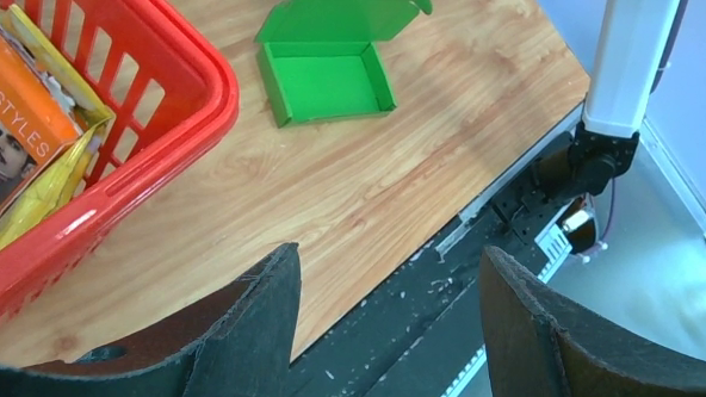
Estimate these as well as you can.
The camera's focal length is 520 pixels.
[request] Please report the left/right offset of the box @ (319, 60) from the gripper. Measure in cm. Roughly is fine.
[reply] I'd say 8 centimetres left.
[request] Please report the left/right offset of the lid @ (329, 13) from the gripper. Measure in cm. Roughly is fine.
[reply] I'd say 6 centimetres left.
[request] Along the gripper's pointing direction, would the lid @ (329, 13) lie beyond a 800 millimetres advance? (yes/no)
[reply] No
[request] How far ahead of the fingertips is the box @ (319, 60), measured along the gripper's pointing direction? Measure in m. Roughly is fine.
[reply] About 0.37 metres along the axis.
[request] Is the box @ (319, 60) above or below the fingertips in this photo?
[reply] The box @ (319, 60) appears above the fingertips in the photo.
